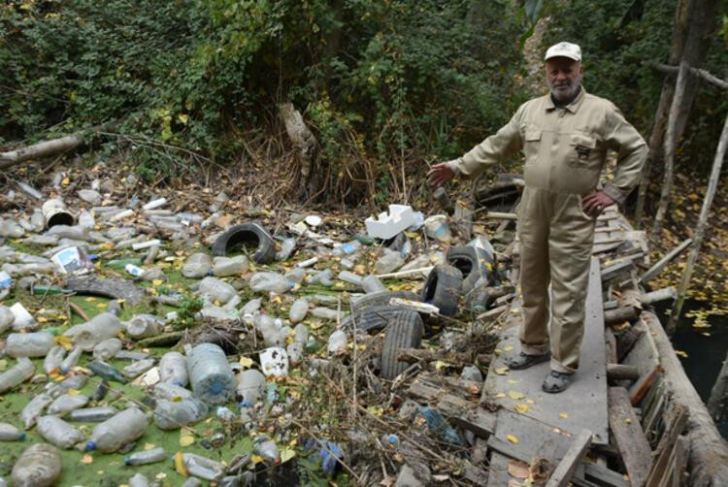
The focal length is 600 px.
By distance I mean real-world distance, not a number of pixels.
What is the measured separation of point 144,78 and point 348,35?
10.8 feet

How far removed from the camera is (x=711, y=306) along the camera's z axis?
7711mm

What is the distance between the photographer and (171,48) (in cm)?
933

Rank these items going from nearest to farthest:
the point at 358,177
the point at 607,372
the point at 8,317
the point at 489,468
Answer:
the point at 489,468 < the point at 607,372 < the point at 8,317 < the point at 358,177

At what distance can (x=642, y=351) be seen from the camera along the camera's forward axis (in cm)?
412

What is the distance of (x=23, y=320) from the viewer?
4.54m

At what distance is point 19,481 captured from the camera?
296 centimetres

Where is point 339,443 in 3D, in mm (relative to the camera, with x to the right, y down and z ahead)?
(-138, 1116, 3334)

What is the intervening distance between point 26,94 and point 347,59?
15.4 feet

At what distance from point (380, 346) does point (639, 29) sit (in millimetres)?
9376

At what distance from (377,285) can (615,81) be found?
24.9 ft

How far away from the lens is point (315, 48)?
8.47 metres

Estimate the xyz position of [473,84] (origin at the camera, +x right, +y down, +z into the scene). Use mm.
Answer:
(1601, -2327, 8781)

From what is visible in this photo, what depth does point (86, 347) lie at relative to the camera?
14.2ft

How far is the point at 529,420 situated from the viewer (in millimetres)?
3162

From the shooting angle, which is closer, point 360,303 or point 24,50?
point 360,303

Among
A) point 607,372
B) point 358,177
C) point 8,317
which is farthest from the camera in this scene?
point 358,177

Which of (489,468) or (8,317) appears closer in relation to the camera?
(489,468)

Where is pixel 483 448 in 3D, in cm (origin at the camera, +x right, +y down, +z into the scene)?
(64, 109, 318)

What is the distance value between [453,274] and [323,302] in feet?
4.03

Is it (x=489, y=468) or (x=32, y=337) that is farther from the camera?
(x=32, y=337)

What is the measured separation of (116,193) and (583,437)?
22.2 feet

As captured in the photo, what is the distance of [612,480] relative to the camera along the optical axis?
288 centimetres
